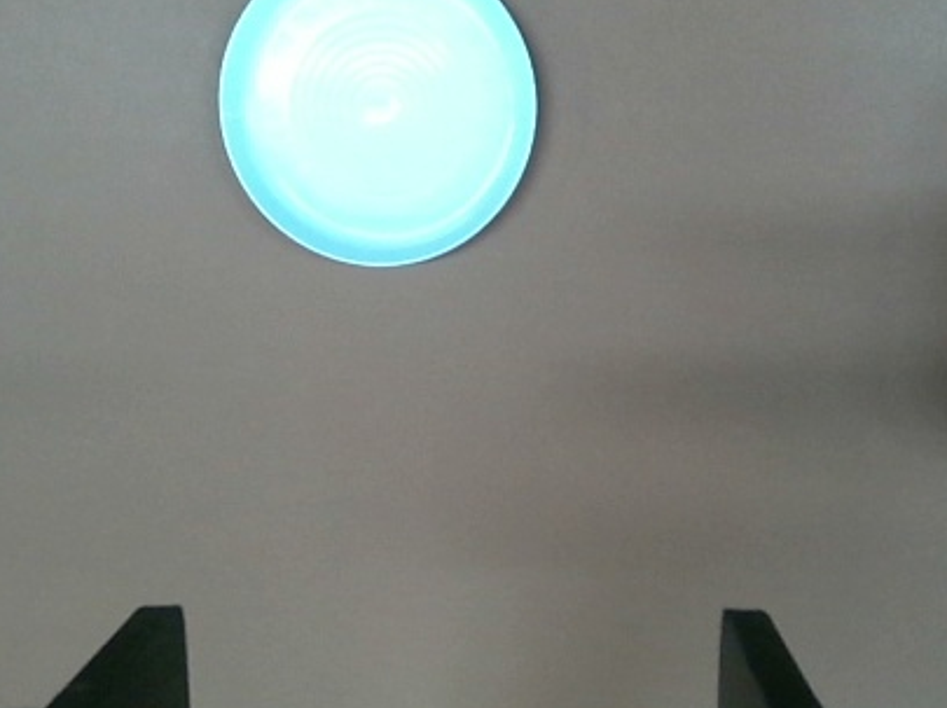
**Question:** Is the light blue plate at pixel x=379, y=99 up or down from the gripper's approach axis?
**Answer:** Up.

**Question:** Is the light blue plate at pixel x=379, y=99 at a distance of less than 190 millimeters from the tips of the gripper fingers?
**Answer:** No.

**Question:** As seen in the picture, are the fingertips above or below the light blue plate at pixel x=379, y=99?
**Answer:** Below.

